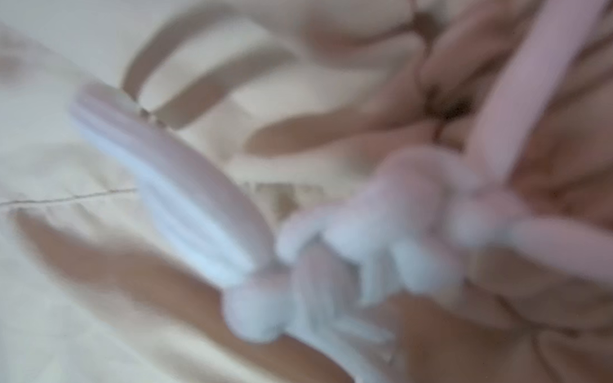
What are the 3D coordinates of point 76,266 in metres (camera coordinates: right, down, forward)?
(-0.072, 0.023, 0.134)

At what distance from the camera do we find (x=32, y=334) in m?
0.177

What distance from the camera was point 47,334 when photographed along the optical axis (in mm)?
169

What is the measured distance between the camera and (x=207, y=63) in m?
0.078

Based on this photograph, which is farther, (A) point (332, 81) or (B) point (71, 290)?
(B) point (71, 290)

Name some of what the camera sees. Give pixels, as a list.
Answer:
- white drawstring knot (389, 232)

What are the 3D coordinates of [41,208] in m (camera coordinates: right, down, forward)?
(-0.089, 0.007, 0.146)

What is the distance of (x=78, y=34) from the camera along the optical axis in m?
0.091

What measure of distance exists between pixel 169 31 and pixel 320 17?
31 millimetres

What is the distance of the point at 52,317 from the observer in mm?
163

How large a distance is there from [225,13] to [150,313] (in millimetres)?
86

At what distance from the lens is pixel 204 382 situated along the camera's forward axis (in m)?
0.118

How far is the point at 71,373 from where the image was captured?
16.3 centimetres

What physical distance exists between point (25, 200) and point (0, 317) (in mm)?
80

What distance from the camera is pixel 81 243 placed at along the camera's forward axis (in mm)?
136

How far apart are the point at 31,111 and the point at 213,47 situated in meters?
0.086
